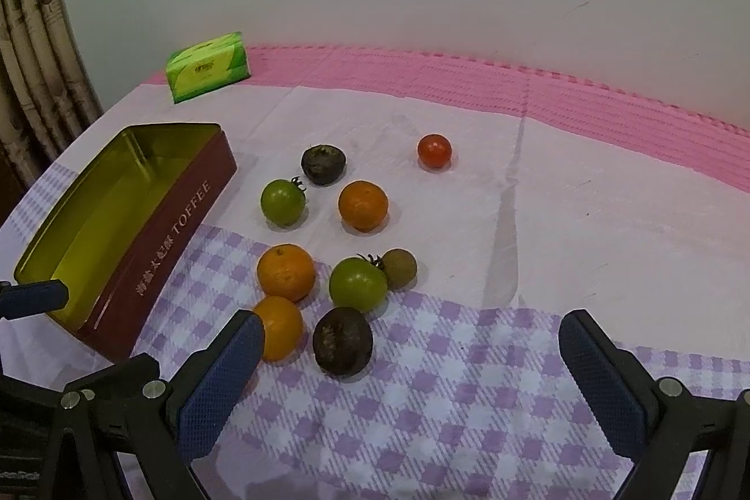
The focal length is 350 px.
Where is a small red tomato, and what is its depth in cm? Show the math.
Position in the image: (434, 150)
Edge pixels: (422, 138), (447, 163)
Apparent size = √((447 - 422)² + (163 - 138)²) = 35 px
Real size ≈ 3.2 cm
Depth = focal length · real size / apparent size = 350 · 3.2 / 35 = 32.0 cm
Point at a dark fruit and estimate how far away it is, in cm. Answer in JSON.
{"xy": [342, 336], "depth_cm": 18.3}
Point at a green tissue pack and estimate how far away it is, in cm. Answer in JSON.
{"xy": [215, 63], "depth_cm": 43.7}
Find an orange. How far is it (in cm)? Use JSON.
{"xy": [285, 269], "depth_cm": 20.9}
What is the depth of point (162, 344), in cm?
19.3
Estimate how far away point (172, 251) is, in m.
0.240
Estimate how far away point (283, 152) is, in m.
0.343
